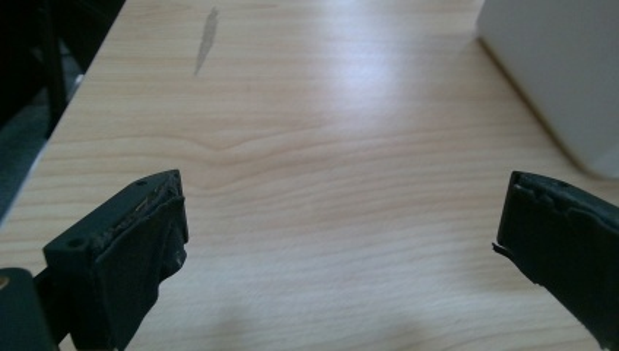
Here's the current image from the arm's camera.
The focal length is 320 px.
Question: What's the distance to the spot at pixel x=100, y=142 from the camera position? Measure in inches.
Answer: Roughly 6.6in from the viewpoint.

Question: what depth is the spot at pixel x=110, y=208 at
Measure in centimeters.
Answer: Its depth is about 6.7cm.

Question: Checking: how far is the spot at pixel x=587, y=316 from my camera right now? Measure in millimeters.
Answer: Its depth is about 69mm.

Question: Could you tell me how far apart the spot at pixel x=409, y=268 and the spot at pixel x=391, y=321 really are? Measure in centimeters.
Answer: It comes to 2.4cm.

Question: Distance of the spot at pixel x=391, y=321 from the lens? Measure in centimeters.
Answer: 12.0cm from the camera.

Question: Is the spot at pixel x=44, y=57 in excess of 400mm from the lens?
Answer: yes

